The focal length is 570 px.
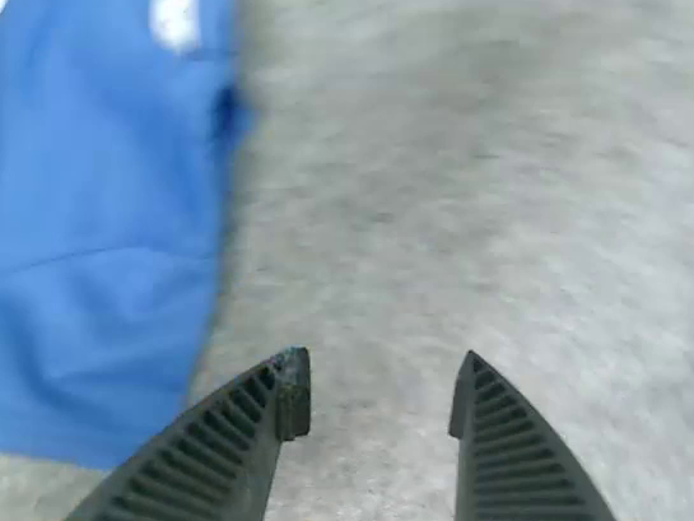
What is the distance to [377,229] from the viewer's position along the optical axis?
0.266 meters

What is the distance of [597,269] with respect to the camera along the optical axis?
28.3 cm

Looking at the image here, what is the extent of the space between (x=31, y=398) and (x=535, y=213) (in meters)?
0.245

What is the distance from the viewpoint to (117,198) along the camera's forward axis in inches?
9.82

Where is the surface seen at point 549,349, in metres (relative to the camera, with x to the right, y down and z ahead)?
(0.100, 0.044, 0.284)

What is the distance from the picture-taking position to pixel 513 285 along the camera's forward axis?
0.278 m

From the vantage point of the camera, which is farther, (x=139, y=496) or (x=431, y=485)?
(x=431, y=485)

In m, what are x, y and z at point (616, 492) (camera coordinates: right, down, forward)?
(0.141, 0.121, 0.298)

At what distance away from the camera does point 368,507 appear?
0.916 feet

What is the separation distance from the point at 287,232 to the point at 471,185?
89mm

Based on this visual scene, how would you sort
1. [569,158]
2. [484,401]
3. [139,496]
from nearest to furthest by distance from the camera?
[139,496], [484,401], [569,158]

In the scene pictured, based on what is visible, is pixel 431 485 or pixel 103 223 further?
pixel 431 485

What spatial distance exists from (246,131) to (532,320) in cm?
16.3

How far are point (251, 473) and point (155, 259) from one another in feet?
0.573

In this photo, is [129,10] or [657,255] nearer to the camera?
[129,10]

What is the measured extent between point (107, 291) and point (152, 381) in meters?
0.045

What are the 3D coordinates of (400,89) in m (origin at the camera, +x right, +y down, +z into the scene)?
(0.024, -0.077, 0.260)

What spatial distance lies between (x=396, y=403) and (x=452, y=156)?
0.395 ft

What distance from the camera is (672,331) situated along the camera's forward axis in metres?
0.292

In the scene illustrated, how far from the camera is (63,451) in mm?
257

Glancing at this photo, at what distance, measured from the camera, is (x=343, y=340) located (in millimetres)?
269

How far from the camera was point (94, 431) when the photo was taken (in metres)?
0.258

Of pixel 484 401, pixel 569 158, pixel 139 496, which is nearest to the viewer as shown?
pixel 139 496
